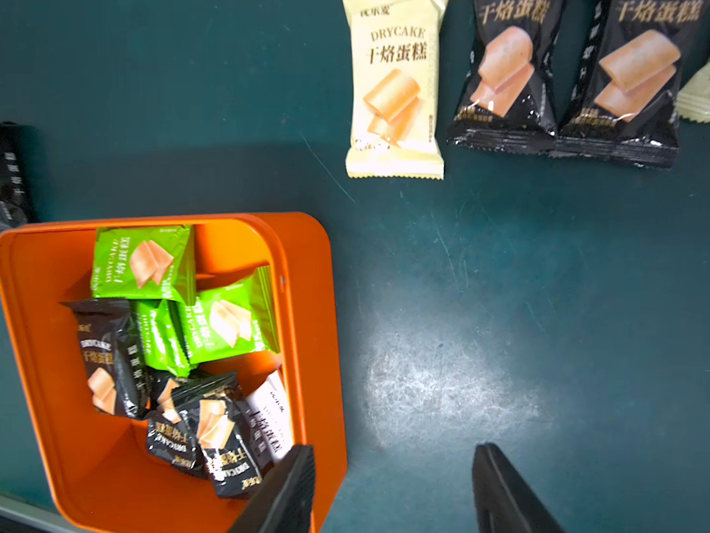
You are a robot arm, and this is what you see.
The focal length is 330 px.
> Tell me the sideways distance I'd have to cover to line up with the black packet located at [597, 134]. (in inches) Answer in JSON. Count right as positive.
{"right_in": 4.0}
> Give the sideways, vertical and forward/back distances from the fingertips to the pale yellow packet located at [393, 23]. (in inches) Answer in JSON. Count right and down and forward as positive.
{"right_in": 0.2, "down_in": -4.9, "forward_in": 5.5}
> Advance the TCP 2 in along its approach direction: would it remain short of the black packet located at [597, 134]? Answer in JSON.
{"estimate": true}
